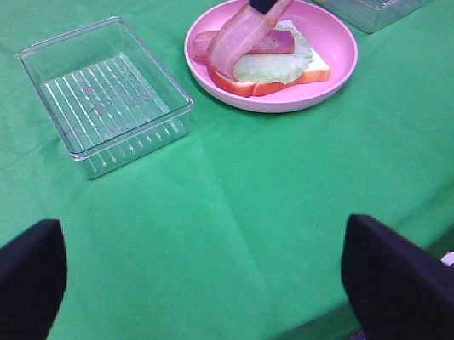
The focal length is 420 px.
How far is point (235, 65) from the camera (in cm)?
50.4
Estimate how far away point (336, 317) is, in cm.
35.9
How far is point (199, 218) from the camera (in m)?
0.401
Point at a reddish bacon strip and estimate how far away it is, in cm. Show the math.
Location: (249, 26)
Edges: (234, 16), (262, 38)
Size in the image = sqrt((262 - 234)^2 + (38 - 16)^2) = 36 px
Actual size ≈ 4.0 cm
Distance = focal length * actual size / size in the image = 420 * 4.0 / 36 = 46.7 cm
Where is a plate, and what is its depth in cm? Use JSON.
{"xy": [328, 35], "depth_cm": 55.1}
